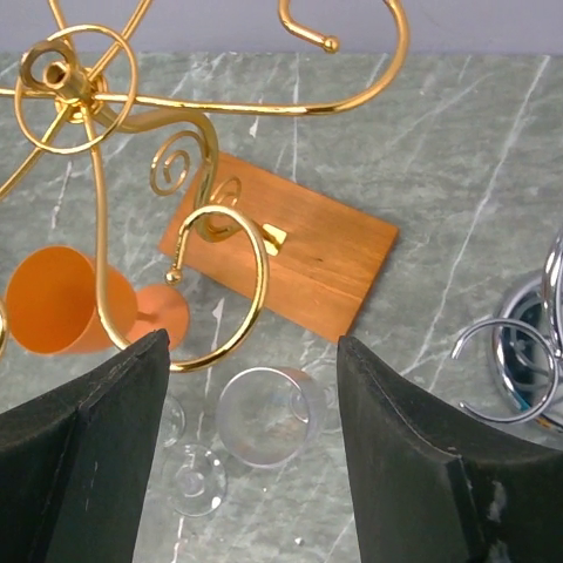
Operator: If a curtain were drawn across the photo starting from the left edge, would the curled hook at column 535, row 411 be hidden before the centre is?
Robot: no
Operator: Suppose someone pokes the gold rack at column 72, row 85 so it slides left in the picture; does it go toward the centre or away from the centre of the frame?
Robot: away from the centre
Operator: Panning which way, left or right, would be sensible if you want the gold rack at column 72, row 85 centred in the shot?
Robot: left
